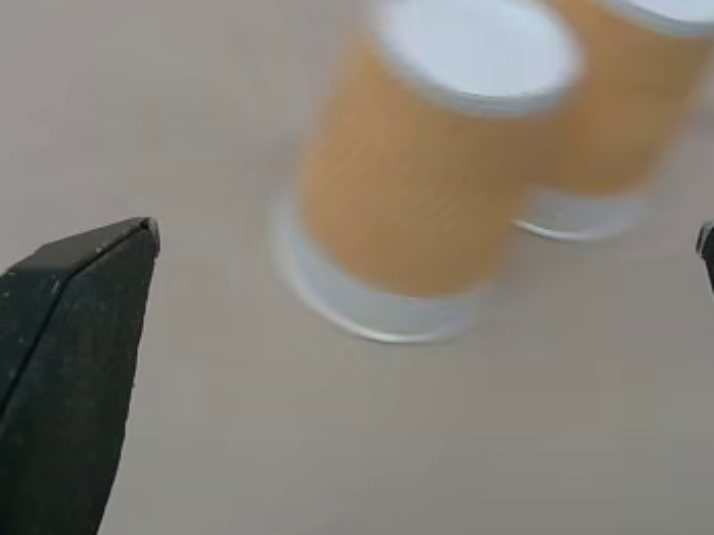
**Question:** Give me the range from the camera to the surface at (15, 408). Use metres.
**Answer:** Maybe 0.066 m.

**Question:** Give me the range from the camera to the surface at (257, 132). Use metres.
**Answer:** Maybe 0.262 m.

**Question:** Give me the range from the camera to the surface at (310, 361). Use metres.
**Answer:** Maybe 0.219 m.

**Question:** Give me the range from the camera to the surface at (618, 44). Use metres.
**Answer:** Maybe 0.217 m.

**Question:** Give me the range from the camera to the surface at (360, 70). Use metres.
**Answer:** Maybe 0.190 m.

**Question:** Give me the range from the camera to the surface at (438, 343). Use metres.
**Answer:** Maybe 0.231 m.

